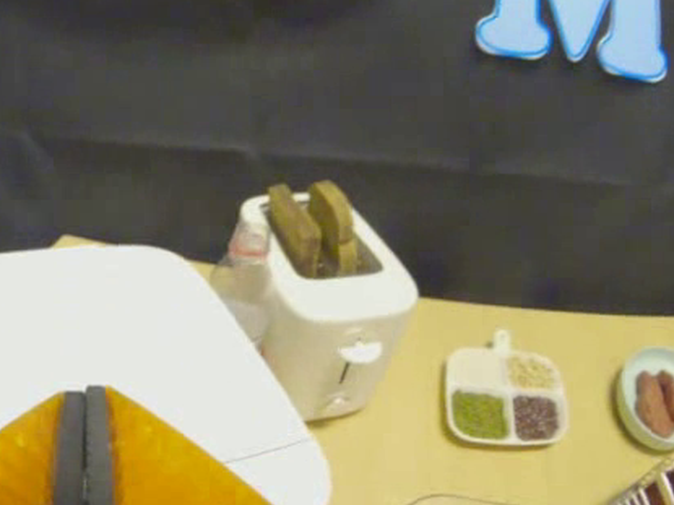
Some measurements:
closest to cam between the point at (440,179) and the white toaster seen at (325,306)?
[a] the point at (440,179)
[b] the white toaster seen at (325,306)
b
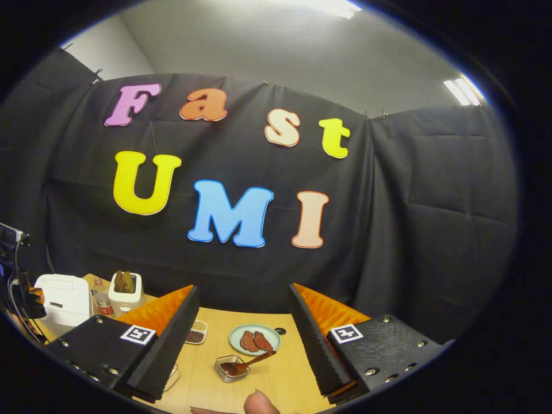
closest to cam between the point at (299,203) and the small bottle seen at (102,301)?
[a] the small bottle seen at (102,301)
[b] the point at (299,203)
a
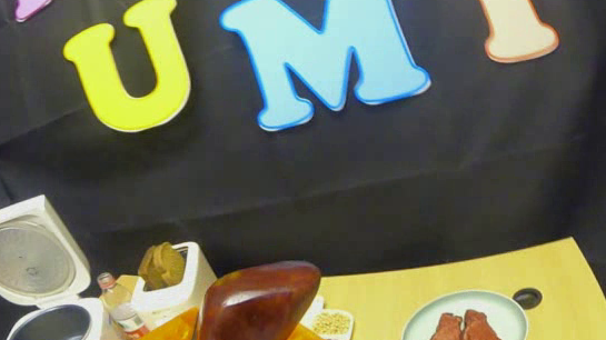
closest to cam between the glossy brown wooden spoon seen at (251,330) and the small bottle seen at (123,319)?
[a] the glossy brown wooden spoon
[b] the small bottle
a
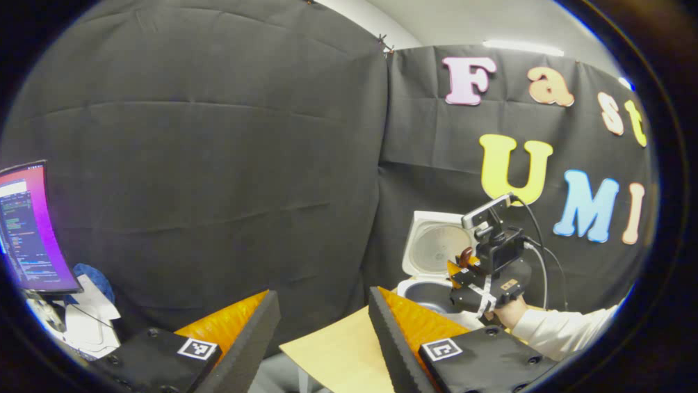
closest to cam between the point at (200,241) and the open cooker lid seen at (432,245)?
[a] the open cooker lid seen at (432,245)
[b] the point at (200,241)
b
